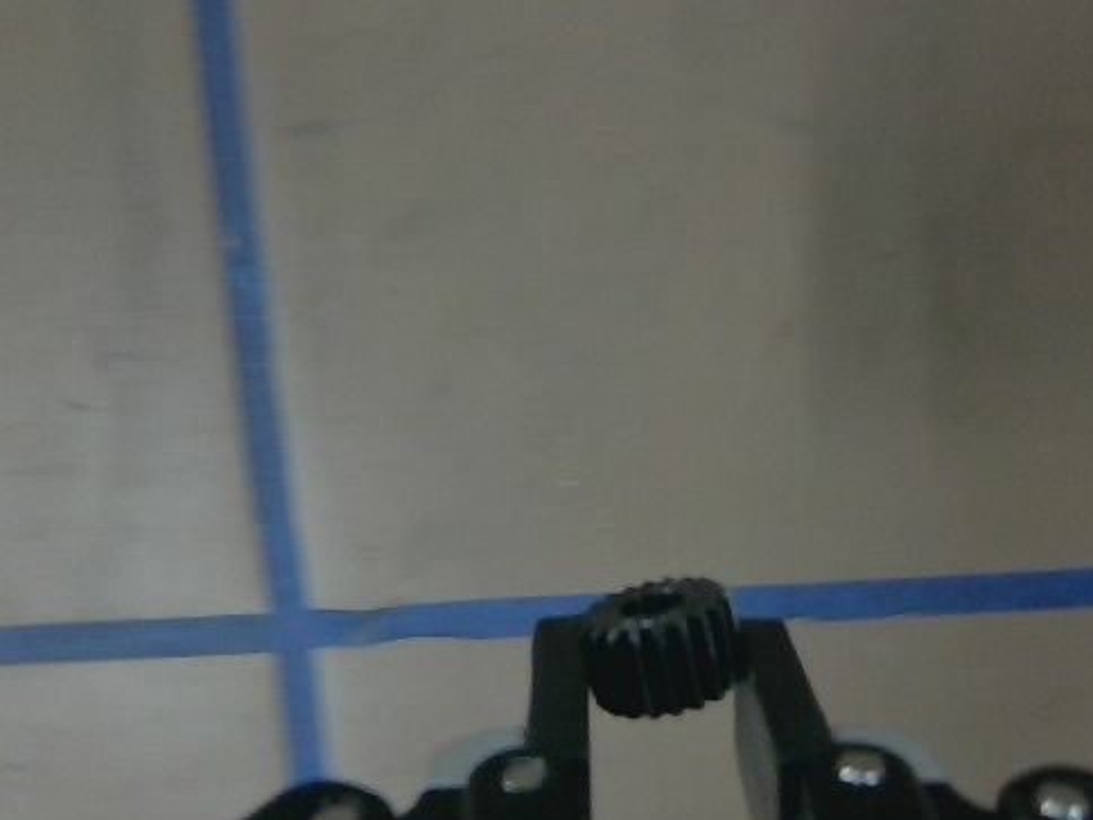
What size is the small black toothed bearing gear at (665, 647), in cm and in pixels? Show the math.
True span: about 2.2 cm
Endpoints: (587, 663), (737, 633)
Span in the image = sqrt((737 - 587)^2 + (663 - 633)^2) = 153 px
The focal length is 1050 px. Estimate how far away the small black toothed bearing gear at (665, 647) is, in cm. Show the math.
Depth = focal length * true span / span in the image = 1050 * 2.2 / 153 = 15.1 cm
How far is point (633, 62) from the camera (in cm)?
24.2
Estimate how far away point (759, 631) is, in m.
0.147
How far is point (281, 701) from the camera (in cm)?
26.0
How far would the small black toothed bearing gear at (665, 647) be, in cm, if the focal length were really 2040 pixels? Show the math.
Depth = focal length * true span / span in the image = 2040 * 2.2 / 153 = 29.3 cm
